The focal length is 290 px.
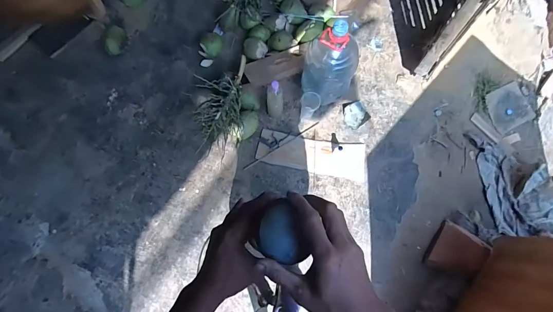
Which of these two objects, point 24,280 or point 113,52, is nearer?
point 24,280

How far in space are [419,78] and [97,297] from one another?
182.2 centimetres

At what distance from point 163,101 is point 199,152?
350 mm

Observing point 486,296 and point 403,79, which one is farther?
point 403,79

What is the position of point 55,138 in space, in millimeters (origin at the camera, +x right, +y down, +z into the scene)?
(-1051, -82, 1394)

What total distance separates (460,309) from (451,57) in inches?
46.75

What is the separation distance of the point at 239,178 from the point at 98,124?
0.745 meters

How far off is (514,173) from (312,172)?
3.430 feet

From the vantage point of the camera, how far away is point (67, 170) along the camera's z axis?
1.358 meters

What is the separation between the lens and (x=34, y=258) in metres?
1.286

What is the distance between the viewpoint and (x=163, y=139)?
1421 millimetres

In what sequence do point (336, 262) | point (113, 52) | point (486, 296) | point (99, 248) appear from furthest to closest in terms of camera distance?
point (113, 52)
point (99, 248)
point (486, 296)
point (336, 262)

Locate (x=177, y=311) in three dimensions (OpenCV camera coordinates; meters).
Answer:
(-0.134, 0.208, 0.394)

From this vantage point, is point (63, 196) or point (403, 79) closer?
point (63, 196)

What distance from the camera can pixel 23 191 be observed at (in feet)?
4.390

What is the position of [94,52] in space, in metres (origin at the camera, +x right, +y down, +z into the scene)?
(-0.957, -0.545, 1.542)

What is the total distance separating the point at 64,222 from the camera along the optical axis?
4.367 feet

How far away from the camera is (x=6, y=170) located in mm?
1348

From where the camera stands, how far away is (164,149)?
140.8 centimetres

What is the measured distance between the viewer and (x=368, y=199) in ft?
4.531

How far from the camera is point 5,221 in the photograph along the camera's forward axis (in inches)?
52.47

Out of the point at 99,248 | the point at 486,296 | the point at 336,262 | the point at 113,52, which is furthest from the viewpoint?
the point at 113,52

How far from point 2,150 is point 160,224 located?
0.819 m
